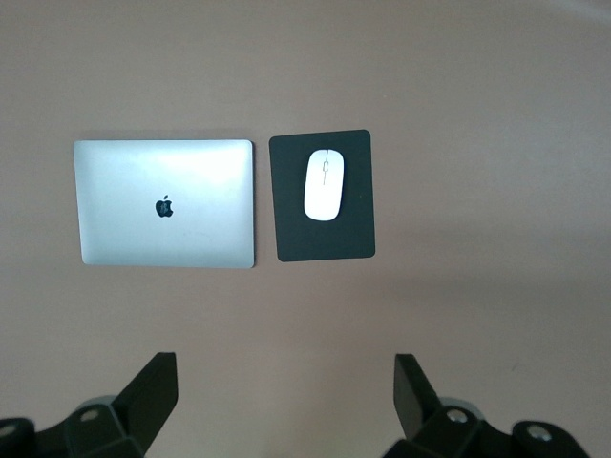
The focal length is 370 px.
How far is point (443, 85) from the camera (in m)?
0.575
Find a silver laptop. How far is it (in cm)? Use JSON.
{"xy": [164, 202], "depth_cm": 61.7}
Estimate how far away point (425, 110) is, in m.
0.582
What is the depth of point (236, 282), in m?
0.637
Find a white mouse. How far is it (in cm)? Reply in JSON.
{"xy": [326, 166], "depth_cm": 58.3}
